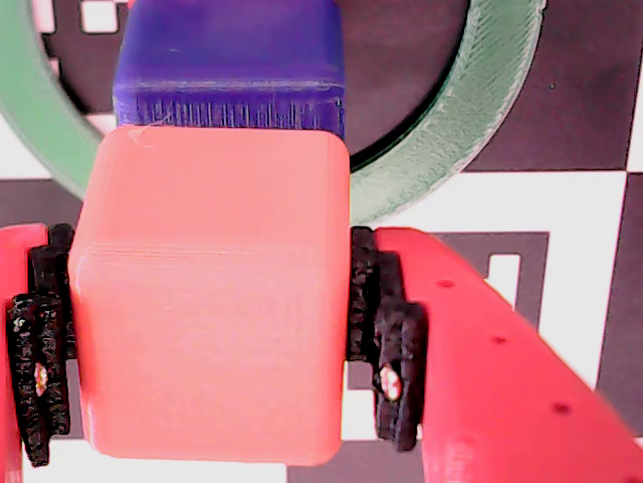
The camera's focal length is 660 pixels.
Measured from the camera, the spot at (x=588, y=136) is 5 inches away.
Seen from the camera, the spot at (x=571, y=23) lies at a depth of 5 inches.
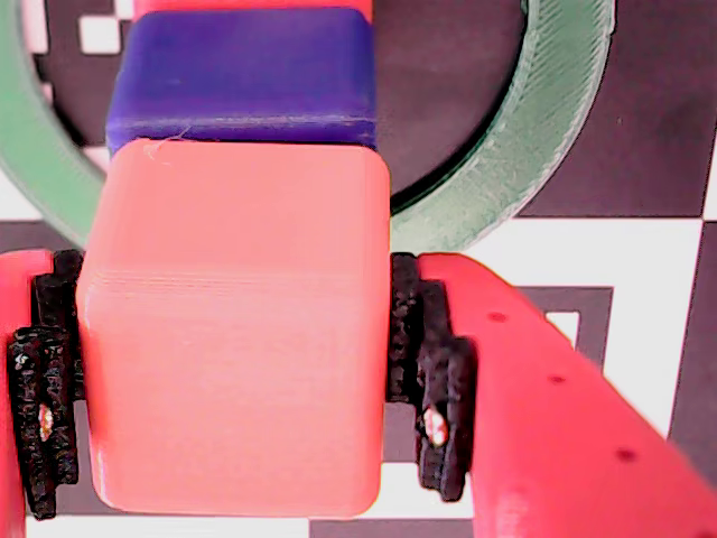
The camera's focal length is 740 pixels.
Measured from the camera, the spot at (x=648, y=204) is 5 inches away.
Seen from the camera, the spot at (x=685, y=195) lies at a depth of 5 inches.
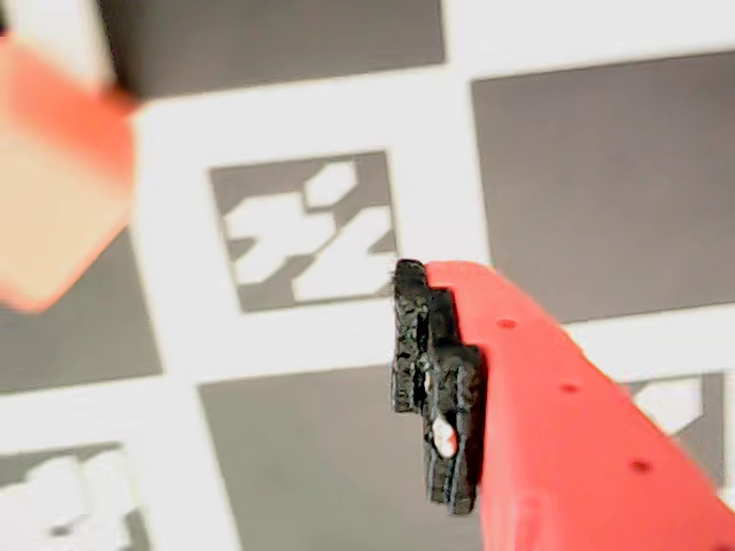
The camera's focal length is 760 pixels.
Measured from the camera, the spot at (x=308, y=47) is 9 inches away.
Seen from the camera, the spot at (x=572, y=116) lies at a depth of 9 inches.
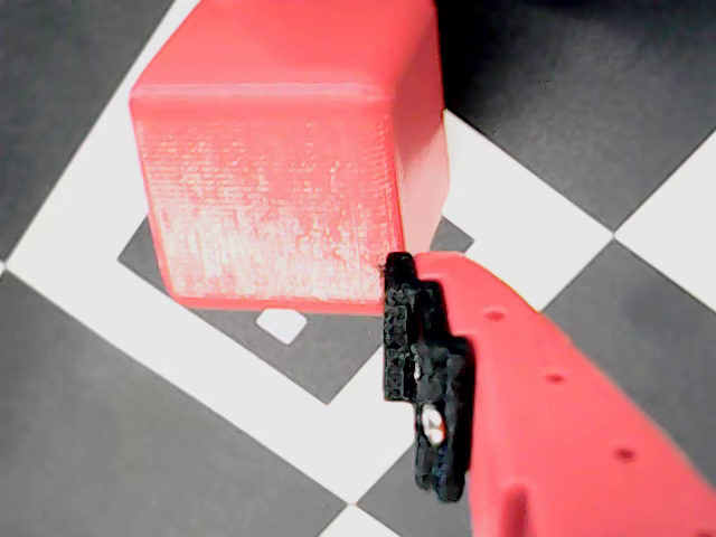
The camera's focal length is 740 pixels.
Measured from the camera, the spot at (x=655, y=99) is 4 inches away.
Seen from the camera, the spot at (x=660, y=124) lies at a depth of 4 inches.
